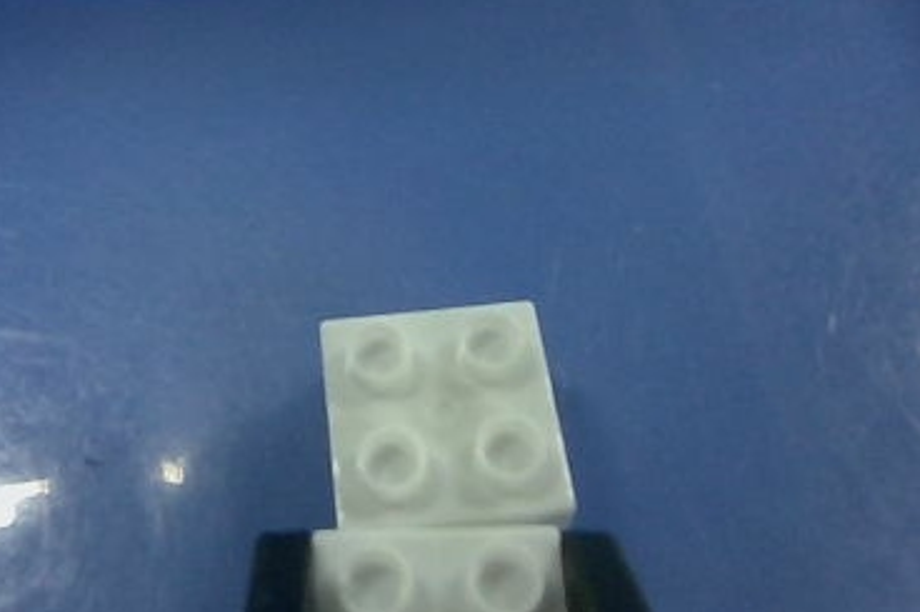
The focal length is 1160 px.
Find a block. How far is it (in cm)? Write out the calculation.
Pixel: (441, 405)
Edge pixels: (331, 431), (555, 411)
Apparent span = √((555 - 331)² + (431 - 411)²) = 225 px
Physical span ≈ 3.1 cm
Depth = focal length · physical span / apparent span = 1160 · 3.1 / 225 = 16.0 cm
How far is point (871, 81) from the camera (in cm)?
22.1
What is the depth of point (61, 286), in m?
0.198
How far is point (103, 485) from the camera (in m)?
0.178
